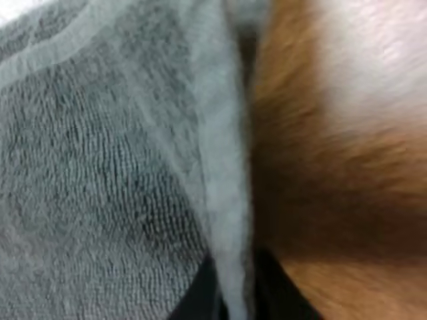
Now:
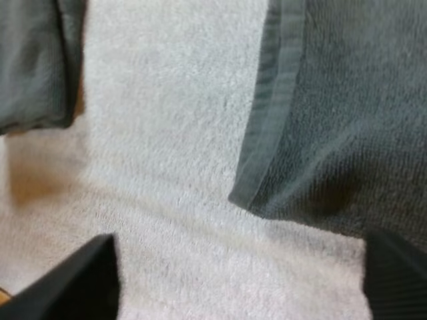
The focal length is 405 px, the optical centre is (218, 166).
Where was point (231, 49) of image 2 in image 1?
out of view
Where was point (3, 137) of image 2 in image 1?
out of view
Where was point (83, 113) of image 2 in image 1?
out of view
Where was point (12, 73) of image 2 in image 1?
out of view
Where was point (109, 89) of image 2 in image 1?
out of view
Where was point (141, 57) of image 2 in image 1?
out of view
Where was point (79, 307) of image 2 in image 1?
on the gripper
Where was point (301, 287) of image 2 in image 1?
out of view
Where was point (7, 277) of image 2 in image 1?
out of view
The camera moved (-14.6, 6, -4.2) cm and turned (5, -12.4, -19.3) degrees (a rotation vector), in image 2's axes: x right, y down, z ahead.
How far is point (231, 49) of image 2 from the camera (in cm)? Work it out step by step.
Same point in image 1: out of view, so can't triangulate
Estimated depth: about 30.4 cm
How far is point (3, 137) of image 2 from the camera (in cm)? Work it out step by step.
Same point in image 1: out of view, so can't triangulate
Estimated depth: about 51.2 cm
